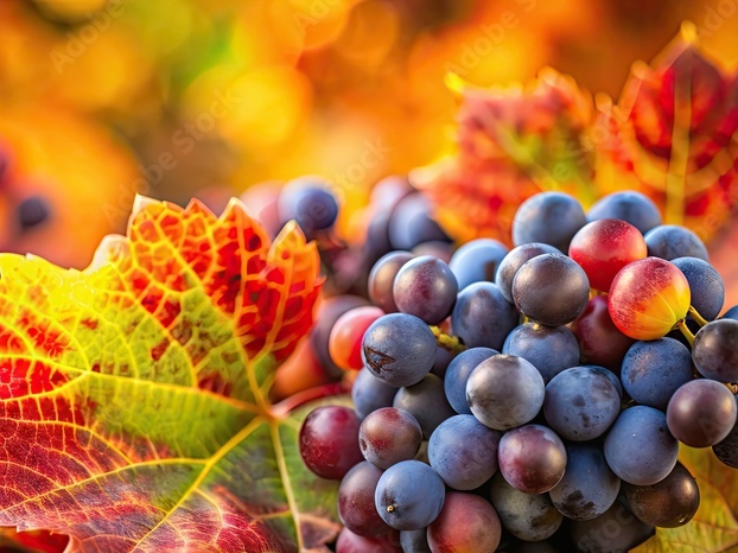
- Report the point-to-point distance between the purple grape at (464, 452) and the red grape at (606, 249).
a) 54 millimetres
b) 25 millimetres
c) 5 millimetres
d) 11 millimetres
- a
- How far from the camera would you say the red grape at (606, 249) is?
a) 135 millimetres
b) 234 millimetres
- b
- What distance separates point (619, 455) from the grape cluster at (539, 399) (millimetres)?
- 19 millimetres
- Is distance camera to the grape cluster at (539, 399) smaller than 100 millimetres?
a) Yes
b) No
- b
